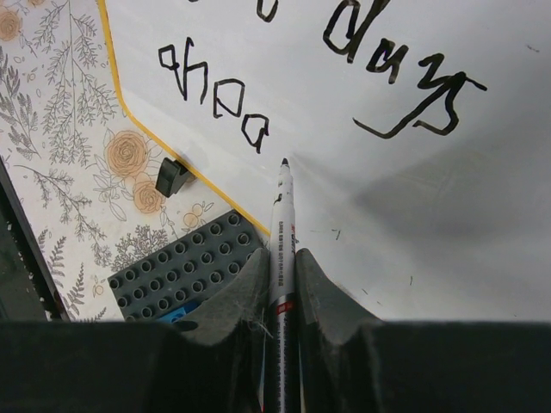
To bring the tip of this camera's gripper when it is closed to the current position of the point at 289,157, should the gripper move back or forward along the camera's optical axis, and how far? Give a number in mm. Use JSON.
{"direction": "forward", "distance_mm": 45}

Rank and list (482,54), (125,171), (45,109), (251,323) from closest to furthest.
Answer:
(251,323)
(482,54)
(125,171)
(45,109)

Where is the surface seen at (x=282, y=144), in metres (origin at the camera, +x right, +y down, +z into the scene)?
(0.004, -0.032, 0.191)

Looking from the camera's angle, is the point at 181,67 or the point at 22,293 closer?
the point at 181,67

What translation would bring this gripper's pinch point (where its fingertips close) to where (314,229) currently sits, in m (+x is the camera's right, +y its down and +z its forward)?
(0.020, -0.006, 0.070)

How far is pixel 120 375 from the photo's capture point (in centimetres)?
3.1

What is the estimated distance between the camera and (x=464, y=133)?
127 millimetres

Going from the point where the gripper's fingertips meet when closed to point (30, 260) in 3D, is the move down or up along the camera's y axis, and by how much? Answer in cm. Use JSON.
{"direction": "down", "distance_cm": 2.8}

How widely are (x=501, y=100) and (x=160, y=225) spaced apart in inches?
10.04

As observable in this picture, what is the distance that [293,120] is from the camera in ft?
0.573

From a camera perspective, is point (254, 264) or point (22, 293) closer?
point (254, 264)

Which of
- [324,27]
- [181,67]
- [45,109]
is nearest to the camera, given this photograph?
[324,27]

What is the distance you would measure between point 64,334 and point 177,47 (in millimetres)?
190

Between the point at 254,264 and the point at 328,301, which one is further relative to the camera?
the point at 254,264

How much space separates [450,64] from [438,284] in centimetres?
10.7

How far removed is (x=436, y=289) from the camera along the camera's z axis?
0.182 meters

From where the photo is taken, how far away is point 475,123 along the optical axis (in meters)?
0.122

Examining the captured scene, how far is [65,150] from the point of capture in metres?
0.326

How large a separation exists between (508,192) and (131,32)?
20.7cm

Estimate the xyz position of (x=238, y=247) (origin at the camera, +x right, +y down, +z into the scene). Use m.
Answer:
(-0.027, 0.030, 0.277)

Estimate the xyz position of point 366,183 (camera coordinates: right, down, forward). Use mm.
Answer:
(42, -10, 171)

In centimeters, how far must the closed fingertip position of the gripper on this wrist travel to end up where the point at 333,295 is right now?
5.7

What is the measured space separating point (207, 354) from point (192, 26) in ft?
0.566

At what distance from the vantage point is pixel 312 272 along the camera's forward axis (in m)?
0.113

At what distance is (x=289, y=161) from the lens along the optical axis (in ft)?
0.642

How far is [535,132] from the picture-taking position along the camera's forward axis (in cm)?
11.2

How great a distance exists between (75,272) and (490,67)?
33.2cm
